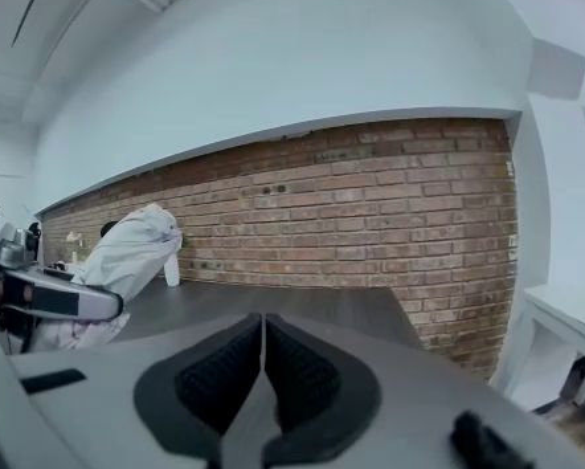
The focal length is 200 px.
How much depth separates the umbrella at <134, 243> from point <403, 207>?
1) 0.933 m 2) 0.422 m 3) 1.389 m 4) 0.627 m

4)

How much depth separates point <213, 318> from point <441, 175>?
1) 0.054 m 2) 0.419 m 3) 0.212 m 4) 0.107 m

4)

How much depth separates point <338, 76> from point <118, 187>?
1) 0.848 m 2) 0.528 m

2)

